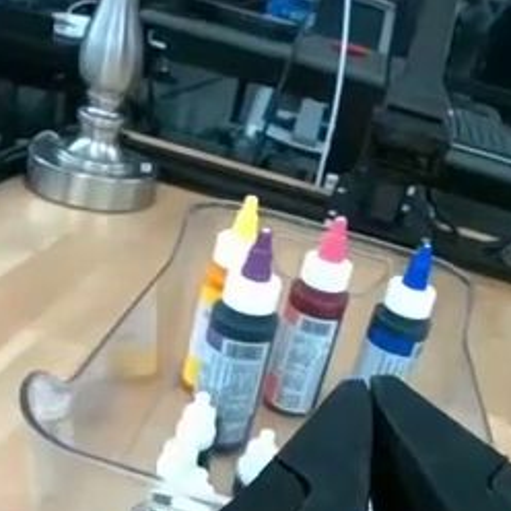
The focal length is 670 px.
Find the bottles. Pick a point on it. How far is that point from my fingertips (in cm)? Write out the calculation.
Where the fingertips would meet: at (373, 407), depth ~ 11.0 cm
Bottles: at (316, 316), depth ~ 38.2 cm
Ahead = object depth - fingertip depth = 38.2 - 11.0 = 27.2 cm
Right of the fingertips ~ -0.7 cm
Down from the fingertips ~ -0.5 cm
Distance = sqrt(ahead**2 + right**2 + down**2) = sqrt(27.2**2 + (-0.7)**2 + (-0.5)**2) = 27.2 cm
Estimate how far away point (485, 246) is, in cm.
76.4
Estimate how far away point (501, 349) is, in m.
0.58
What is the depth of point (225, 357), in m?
0.34
